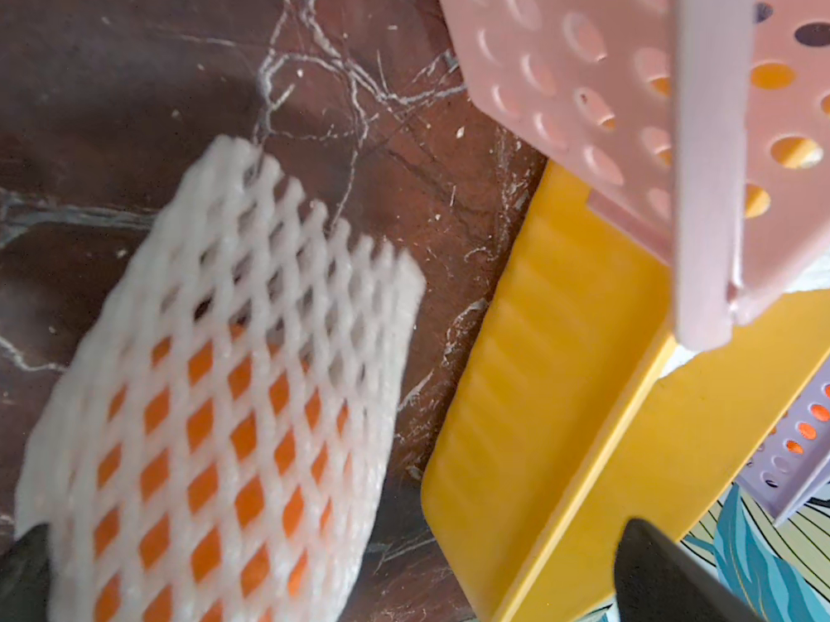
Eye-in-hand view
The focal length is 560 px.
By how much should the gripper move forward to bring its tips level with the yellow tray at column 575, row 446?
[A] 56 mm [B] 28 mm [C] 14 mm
A
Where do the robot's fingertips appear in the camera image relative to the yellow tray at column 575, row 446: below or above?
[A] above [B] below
B
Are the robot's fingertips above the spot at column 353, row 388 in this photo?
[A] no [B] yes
A
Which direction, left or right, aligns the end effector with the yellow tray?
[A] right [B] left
A
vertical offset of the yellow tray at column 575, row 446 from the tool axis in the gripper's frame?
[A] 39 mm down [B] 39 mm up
A
